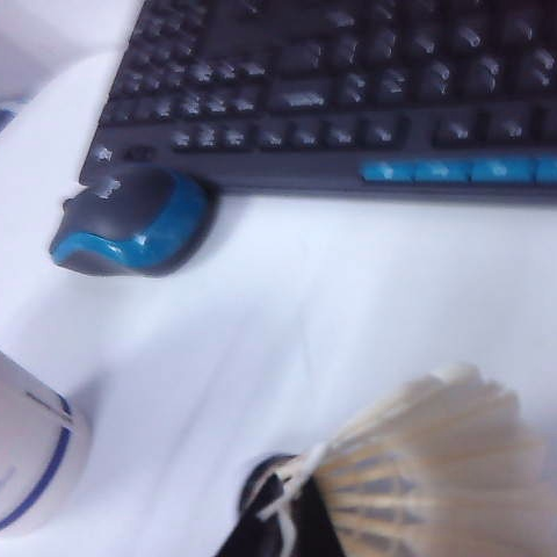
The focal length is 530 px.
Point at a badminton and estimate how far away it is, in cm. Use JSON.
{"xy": [442, 470], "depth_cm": 12.9}
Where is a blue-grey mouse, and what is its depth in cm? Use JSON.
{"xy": [135, 223], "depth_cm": 23.9}
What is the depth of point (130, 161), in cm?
30.3
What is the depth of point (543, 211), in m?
0.189
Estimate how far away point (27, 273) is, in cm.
31.8
